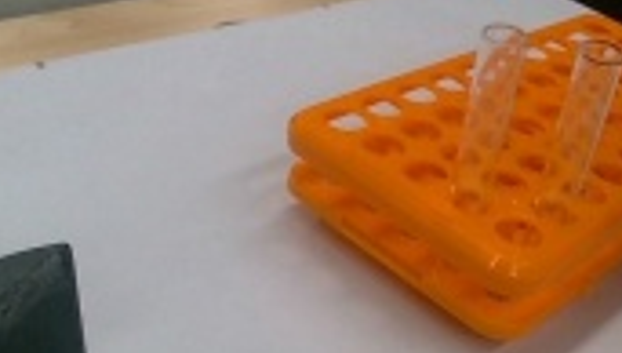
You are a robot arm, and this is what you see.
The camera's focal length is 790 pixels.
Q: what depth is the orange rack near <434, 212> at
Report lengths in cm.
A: Around 28.3 cm.
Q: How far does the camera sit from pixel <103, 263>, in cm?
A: Its depth is about 31.5 cm.
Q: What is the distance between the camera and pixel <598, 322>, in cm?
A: 31.3 cm from the camera.
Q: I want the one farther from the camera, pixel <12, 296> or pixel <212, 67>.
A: Pixel <212, 67> is further.
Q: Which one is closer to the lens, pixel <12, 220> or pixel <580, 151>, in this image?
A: It looks like pixel <580, 151> is nearer.
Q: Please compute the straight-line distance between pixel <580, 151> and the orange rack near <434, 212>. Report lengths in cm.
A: Approximately 5.5 cm.
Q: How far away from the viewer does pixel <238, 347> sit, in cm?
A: Close to 28.3 cm.
